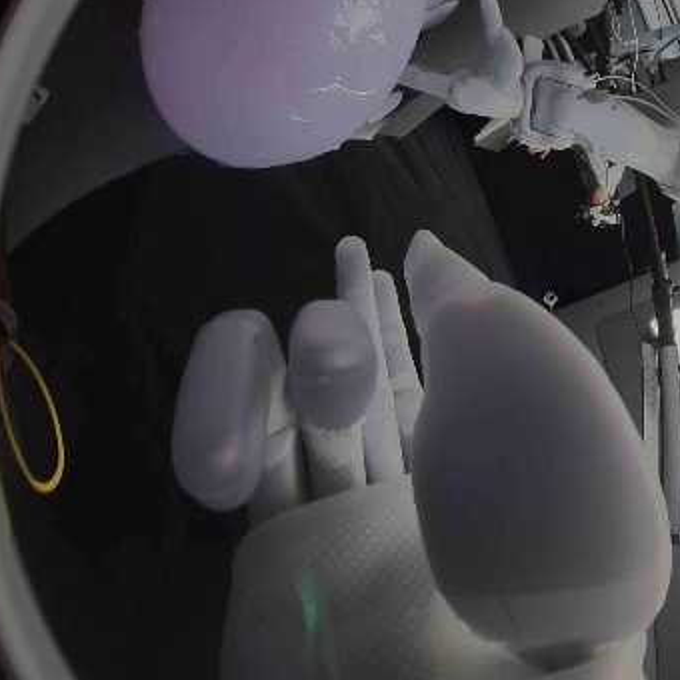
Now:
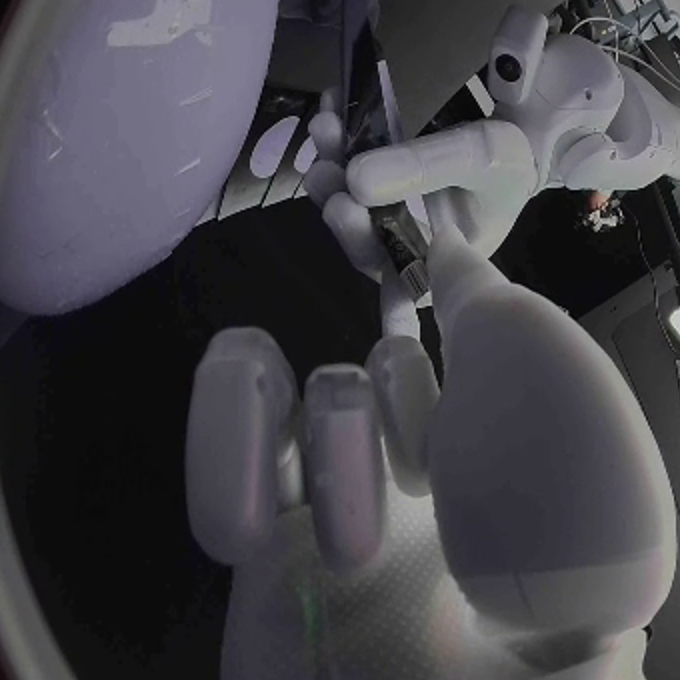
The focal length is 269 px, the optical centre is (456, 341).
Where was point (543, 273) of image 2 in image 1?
[537, 254]
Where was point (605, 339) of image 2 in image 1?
[588, 328]
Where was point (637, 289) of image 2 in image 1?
[624, 288]
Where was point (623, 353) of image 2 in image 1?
[603, 345]
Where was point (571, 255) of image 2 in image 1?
[566, 243]
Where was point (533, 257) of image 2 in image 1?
[529, 237]
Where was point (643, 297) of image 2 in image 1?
[629, 297]
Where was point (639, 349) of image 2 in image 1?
[618, 344]
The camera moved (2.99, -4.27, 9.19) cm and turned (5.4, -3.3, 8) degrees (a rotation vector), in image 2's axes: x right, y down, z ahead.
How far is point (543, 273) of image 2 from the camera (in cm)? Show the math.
In image 1: (537, 254)
Lens distortion: too large to triangulate
Estimated depth ≈ 281.4 cm
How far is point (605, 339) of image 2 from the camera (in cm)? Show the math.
In image 1: (588, 328)
Lens distortion: too large to triangulate
Estimated depth ≈ 229.6 cm
